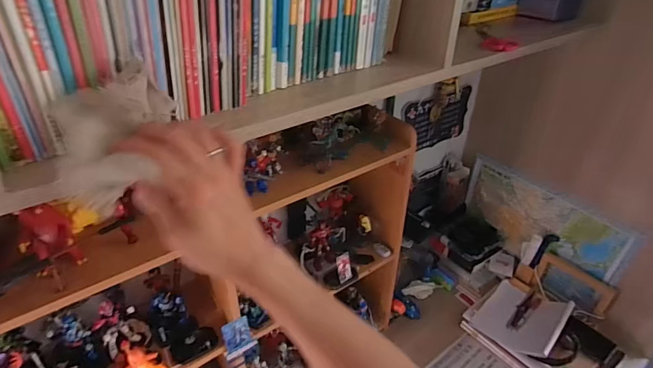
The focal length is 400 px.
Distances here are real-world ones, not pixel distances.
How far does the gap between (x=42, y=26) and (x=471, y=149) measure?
40.96 inches

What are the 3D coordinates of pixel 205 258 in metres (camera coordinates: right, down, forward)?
(-0.100, 0.061, 0.333)

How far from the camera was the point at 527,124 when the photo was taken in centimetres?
98.5

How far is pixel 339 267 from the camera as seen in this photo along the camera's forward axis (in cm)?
77.0

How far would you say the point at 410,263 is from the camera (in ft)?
3.689

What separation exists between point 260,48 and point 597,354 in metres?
0.995

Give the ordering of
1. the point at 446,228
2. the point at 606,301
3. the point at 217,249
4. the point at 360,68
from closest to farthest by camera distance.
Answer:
the point at 217,249 < the point at 360,68 < the point at 606,301 < the point at 446,228

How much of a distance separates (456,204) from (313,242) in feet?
2.033

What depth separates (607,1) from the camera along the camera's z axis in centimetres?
77.4

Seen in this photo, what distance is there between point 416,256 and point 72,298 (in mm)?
867

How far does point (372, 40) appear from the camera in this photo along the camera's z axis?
1.742ft

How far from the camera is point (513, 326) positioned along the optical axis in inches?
37.61

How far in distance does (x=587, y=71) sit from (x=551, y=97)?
0.311 feet

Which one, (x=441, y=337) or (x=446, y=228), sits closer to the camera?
(x=441, y=337)

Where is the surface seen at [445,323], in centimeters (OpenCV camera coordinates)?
(30.1, 35.2, 101.7)

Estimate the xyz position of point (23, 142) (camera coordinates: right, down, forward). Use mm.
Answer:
(-241, -33, 322)

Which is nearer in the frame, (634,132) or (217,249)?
(217,249)

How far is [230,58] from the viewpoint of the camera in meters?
0.401

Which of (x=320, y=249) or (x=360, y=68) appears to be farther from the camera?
(x=320, y=249)

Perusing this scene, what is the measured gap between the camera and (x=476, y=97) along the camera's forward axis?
1.061m

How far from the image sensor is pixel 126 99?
32.4cm

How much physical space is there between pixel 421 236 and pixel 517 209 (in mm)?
278

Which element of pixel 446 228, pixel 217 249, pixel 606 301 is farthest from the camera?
pixel 446 228
